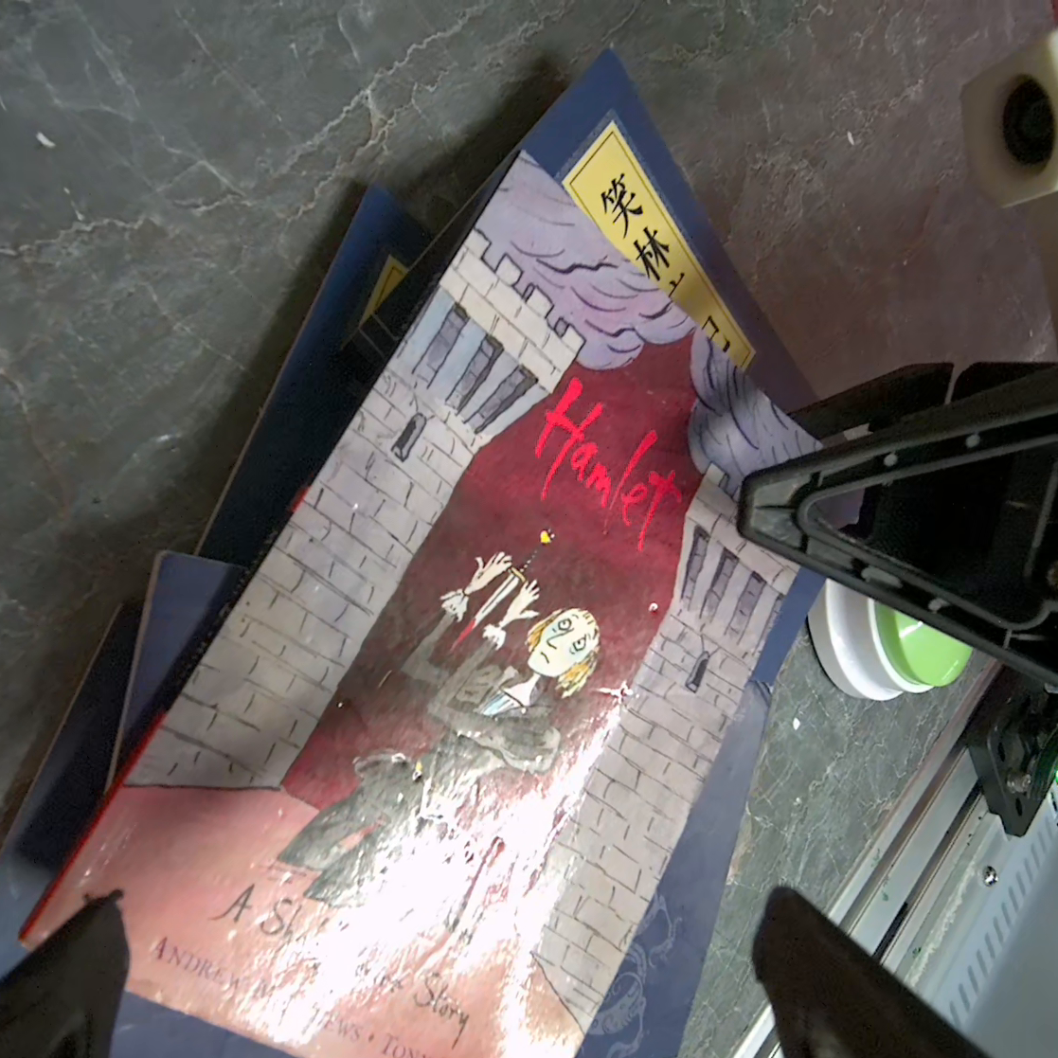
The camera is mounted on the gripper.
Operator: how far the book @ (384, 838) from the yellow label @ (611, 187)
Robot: Estimated: 19.3 centimeters.
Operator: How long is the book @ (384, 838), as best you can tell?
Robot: It's 24.7 centimeters long.
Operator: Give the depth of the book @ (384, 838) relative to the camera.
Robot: The depth is 15.0 centimeters.
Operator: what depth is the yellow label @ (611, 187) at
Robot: The yellow label @ (611, 187) sits about 20.3 centimeters away.
